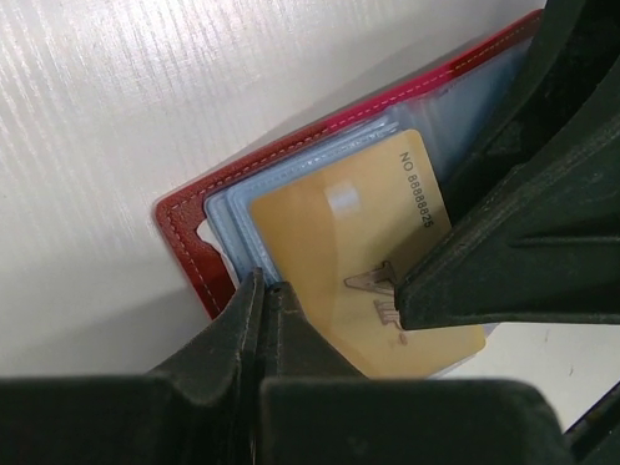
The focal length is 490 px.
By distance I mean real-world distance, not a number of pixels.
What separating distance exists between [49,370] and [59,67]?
0.080m

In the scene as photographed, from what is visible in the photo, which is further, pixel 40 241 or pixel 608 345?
pixel 608 345

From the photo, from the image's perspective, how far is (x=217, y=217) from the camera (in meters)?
0.143

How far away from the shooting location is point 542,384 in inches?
10.06

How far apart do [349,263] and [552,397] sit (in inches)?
7.06

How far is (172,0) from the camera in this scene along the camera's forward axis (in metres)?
0.130

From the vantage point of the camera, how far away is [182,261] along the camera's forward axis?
142 mm

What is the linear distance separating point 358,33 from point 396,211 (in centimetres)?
6.2

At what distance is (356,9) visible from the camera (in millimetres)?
159

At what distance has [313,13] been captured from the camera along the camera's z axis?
0.497 feet

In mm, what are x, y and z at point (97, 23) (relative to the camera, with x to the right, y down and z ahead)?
(-54, -53, 121)

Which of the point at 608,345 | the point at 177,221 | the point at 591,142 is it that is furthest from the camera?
the point at 608,345

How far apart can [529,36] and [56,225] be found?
6.91 inches

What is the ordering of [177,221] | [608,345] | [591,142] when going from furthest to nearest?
[608,345] > [177,221] > [591,142]

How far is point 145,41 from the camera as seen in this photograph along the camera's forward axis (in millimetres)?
128

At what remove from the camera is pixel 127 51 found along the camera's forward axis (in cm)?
12.6

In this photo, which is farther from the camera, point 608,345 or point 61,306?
point 608,345

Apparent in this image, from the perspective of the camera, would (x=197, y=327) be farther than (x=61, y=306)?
Yes

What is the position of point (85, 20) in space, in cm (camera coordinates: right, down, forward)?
(-5.6, -5.3, 12.0)

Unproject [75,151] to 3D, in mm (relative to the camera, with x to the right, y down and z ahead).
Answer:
(-61, -21, 124)

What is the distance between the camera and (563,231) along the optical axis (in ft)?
0.421

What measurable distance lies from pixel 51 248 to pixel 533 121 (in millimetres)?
140

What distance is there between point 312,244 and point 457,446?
0.389 feet
